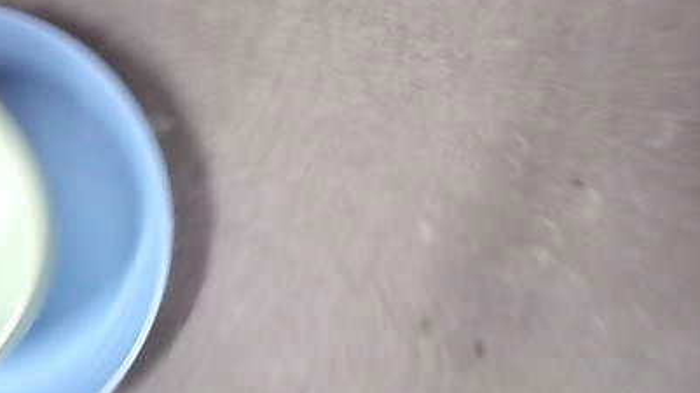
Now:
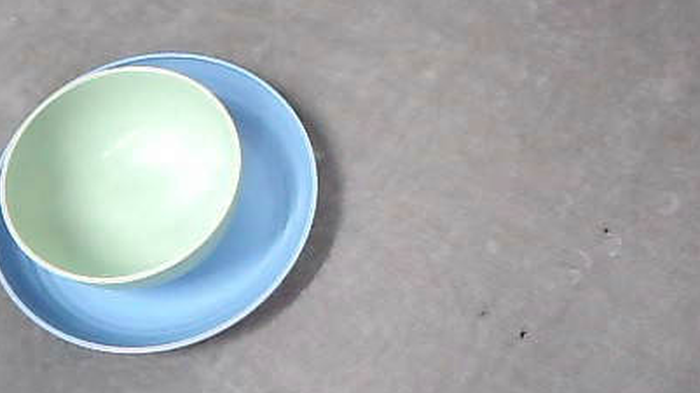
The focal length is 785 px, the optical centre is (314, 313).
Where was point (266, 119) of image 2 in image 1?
[81, 83]
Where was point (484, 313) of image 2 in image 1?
[426, 326]
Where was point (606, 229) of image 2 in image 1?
[578, 181]
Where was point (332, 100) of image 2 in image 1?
[172, 31]
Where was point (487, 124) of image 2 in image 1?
[398, 40]
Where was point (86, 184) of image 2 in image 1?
out of view
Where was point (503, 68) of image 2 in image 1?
out of view
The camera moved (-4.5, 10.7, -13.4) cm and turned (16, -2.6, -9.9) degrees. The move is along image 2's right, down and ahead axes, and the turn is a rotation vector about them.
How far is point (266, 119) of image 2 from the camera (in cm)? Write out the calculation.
Same point in image 1: (81, 83)
Lens distortion: small
Without the rotation = (81, 83) rotated by (-16, 2.6, 9.9) degrees = (151, 278)
Parallax in y = 278 - 119 = 159 px
Pixels from centre = 278 - 313 = -35 px
Depth = (focal length * move down - pixels from centre * move ahead) / parallax = (785 * 10.7 - (-35) * (-13.4)) / 159 = (8399.5 - 469) / 159 = 7930.5 / 159 = 49.9 cm
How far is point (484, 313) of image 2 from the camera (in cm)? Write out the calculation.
Same point in image 1: (426, 326)
Lens distortion: small
Without the rotation = (426, 326) rotated by (-16, 2.6, 9.9) degrees = (445, 576)
Parallax in y = 576 - 313 = 263 px
Pixels from centre = 576 - 313 = 263 px
Depth = (focal length * move down - pixels from centre * move ahead) / parallax = (785 * 10.7 - 263 * (-13.4)) / 263 = (8399.5 - (-3524.2)) / 263 = 11923.7 / 263 = 45.3 cm
